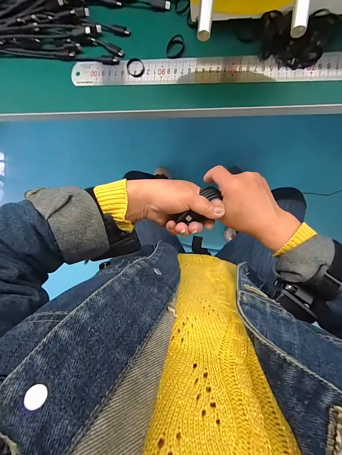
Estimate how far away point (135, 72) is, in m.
0.31
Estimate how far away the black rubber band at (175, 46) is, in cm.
30.3
